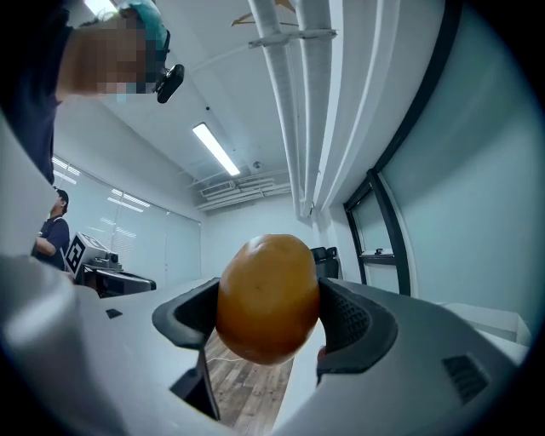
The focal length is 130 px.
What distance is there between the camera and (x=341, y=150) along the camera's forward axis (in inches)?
43.73

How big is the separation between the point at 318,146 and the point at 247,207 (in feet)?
9.82

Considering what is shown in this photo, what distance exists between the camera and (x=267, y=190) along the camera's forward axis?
3268 millimetres

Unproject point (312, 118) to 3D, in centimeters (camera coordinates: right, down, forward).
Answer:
(30.2, -71.3, 78.8)

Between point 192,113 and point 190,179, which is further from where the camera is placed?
point 190,179

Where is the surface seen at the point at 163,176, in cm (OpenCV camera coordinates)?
(-260.8, -95.5, 251.3)

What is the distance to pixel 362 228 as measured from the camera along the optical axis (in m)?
1.69

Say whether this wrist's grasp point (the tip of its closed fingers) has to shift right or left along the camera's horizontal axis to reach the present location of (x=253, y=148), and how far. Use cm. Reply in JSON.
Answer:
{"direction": "left", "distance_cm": 39.2}

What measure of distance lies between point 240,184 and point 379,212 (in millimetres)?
3156

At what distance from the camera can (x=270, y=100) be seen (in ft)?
5.41

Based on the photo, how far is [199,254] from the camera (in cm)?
329.9

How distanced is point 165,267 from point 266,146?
133.55 inches

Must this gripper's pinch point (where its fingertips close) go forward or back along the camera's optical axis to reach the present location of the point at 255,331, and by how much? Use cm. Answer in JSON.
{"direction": "back", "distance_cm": 3.4}

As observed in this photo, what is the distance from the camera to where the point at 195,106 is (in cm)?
158.1

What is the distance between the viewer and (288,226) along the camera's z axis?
132.97 inches

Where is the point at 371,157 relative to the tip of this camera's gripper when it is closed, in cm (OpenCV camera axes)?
(90.2, -57.4, 81.9)

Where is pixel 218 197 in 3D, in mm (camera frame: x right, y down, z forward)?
(-1486, -505, 3426)

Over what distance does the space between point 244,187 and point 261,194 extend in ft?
1.62

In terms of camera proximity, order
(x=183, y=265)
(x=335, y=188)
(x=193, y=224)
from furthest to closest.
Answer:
1. (x=193, y=224)
2. (x=183, y=265)
3. (x=335, y=188)

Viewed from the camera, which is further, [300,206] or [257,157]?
[257,157]

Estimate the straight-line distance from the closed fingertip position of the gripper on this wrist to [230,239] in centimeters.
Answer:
370.0

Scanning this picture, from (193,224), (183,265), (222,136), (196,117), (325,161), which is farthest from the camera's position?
(193,224)

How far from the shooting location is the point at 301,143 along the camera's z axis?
2.30 meters

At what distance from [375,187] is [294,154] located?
0.89 meters

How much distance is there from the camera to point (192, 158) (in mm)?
2615

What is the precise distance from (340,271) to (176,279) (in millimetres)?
3334

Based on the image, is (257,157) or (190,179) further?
(190,179)
